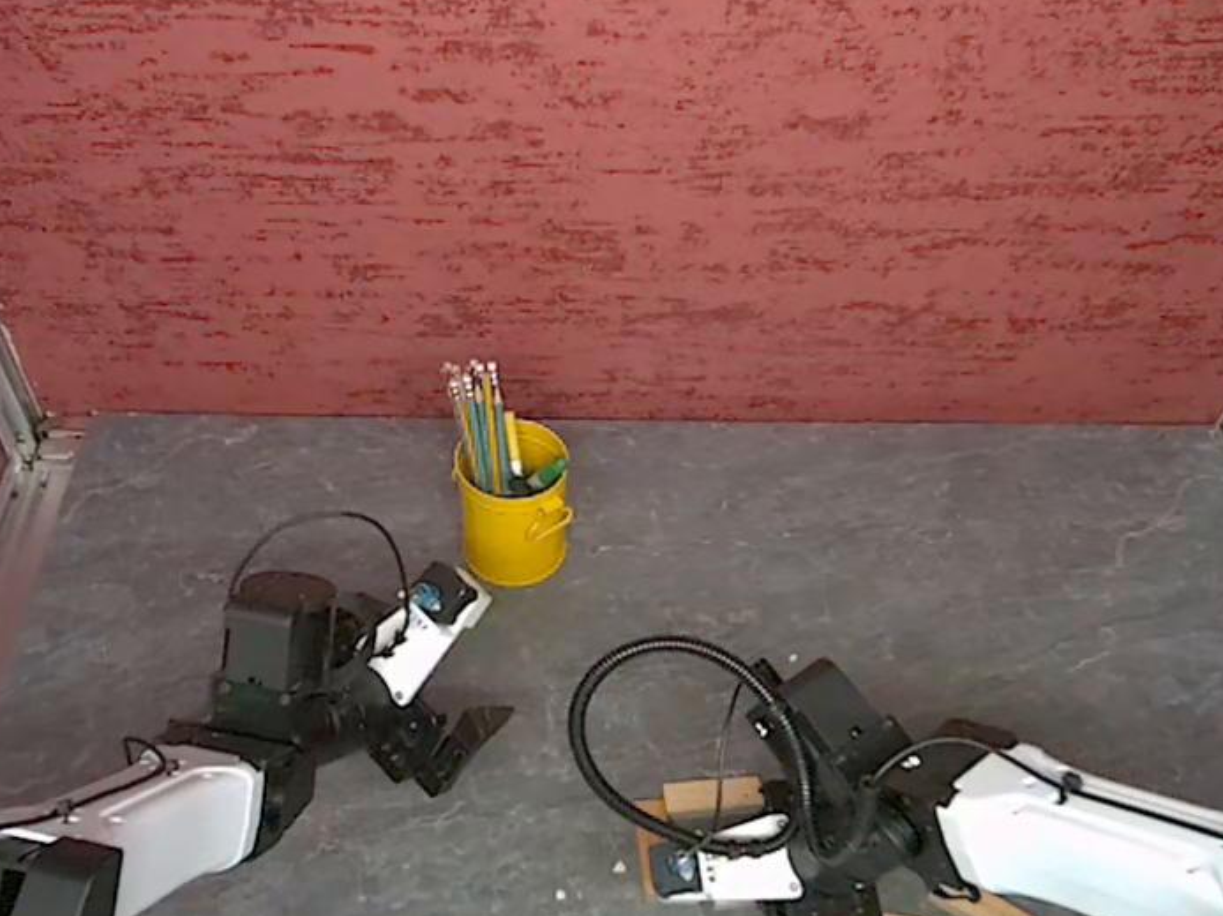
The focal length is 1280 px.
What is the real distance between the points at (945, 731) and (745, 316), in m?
0.568
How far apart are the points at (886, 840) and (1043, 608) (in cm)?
51.7
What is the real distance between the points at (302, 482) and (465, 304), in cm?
22.8
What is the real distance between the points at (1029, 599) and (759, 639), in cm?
24.5
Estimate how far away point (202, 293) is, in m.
1.151
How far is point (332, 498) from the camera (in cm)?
118.3
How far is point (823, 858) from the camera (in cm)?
77.2
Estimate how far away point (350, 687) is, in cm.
81.8
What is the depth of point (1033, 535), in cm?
116.4
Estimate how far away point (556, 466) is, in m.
1.043
